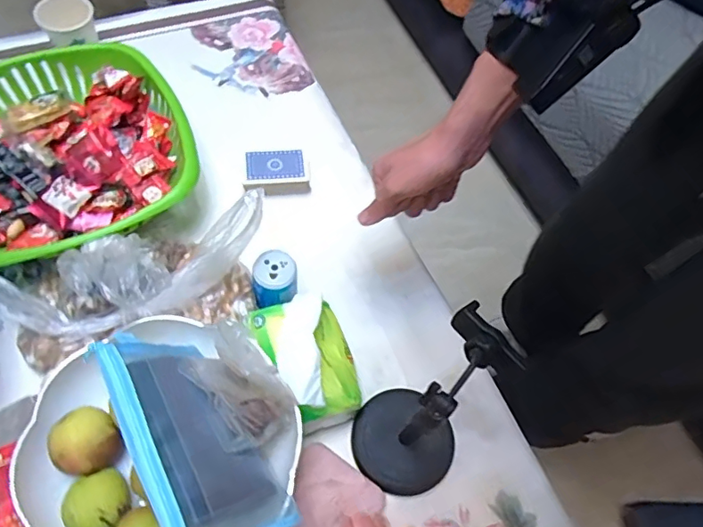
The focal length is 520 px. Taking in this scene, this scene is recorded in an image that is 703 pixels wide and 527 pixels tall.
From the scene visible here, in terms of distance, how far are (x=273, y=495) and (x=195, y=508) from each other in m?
0.077

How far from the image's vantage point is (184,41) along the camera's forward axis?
805mm

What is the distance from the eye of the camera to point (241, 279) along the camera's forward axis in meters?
0.579

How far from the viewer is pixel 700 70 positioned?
477mm

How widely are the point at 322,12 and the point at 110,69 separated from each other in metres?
0.919

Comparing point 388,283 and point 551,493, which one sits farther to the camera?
point 388,283

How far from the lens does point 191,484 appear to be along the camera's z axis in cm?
38.7

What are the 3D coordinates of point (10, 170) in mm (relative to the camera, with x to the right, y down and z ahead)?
(-381, -103, 582)

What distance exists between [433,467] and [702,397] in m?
0.325

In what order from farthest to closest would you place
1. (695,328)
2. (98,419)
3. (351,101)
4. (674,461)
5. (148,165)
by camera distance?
(351,101) > (674,461) > (148,165) > (695,328) > (98,419)

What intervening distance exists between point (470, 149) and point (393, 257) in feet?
0.759

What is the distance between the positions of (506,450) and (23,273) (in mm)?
580

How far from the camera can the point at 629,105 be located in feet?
3.128

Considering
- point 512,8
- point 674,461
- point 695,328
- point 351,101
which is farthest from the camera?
point 351,101

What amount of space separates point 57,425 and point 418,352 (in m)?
0.368

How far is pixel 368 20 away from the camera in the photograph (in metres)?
1.469

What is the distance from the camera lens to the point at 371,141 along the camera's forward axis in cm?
144.7

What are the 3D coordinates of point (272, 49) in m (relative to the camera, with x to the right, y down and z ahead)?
(-0.121, -0.324, 0.809)

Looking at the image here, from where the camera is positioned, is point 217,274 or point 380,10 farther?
point 380,10

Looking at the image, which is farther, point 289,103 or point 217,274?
point 289,103

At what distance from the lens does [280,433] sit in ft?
1.569

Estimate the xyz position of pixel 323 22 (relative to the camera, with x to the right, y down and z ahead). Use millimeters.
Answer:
(-75, -641, 1428)

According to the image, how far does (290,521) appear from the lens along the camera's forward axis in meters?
0.425
